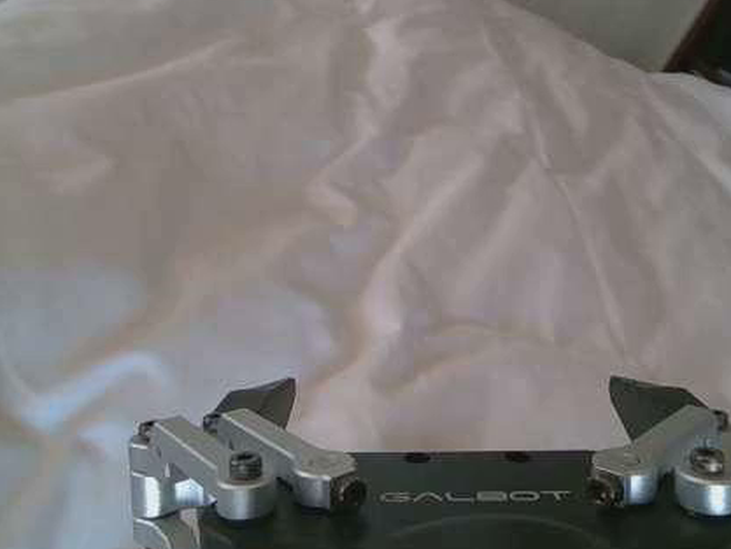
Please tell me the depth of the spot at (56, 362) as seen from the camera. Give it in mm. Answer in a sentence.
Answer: The camera is separated from the spot at (56, 362) by 263 mm.
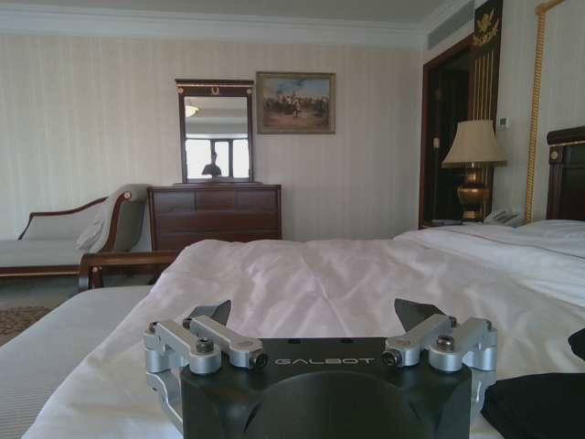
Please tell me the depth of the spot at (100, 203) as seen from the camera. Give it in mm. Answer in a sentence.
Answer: The camera is separated from the spot at (100, 203) by 3431 mm.
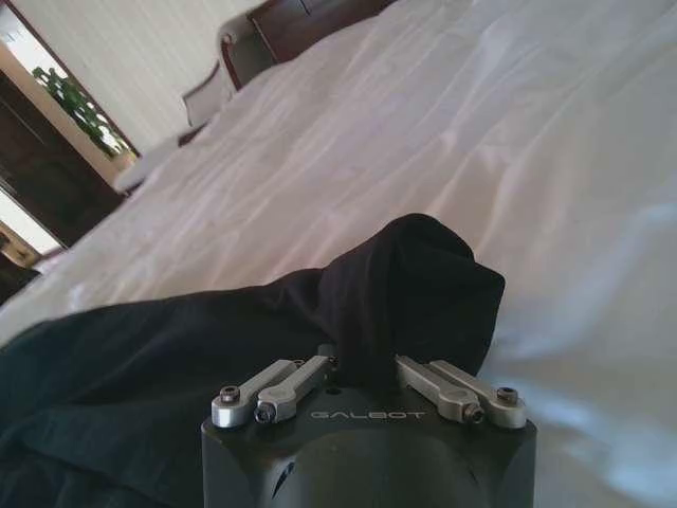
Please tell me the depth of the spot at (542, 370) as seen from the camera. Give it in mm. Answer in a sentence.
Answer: The camera is separated from the spot at (542, 370) by 191 mm.
